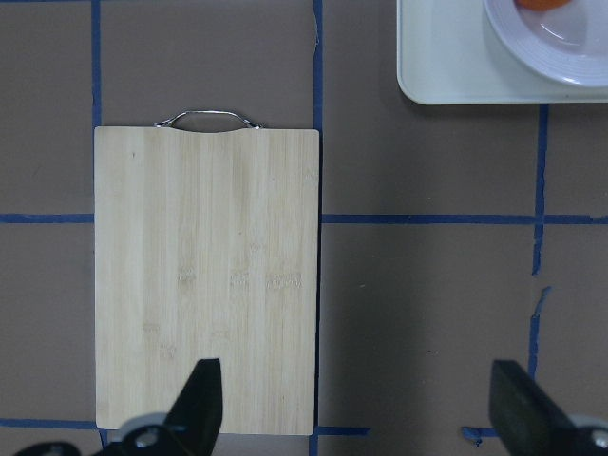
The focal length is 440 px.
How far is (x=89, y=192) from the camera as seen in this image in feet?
1.601

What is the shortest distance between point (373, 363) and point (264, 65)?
13.66 inches

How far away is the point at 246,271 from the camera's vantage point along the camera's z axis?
1.565 ft

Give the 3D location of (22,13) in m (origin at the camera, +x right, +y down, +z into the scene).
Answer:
(-0.311, -0.237, 0.479)

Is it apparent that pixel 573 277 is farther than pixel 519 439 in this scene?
Yes

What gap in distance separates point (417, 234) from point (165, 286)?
0.919 feet

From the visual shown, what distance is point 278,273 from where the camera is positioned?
476 mm

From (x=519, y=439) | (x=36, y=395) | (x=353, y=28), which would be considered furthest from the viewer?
(x=36, y=395)

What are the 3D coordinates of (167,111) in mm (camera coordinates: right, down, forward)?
(-151, -129, 480)

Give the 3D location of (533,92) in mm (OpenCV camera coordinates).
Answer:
(239, -145, 464)

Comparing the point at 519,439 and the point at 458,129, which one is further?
the point at 458,129

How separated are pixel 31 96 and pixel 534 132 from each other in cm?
54.8

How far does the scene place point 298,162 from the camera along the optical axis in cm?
46.8

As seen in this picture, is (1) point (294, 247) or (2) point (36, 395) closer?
(1) point (294, 247)

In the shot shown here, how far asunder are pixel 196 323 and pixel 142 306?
0.205 ft

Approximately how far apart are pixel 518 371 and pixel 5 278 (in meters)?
0.545

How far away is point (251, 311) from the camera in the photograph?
1.576 ft

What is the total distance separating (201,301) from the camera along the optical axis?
0.481 metres

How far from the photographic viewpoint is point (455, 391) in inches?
19.13

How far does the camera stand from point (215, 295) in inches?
18.91

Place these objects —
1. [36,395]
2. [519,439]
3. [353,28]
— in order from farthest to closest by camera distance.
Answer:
[36,395] → [353,28] → [519,439]

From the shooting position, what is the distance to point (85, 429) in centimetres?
50.5

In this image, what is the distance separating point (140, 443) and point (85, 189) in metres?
0.450
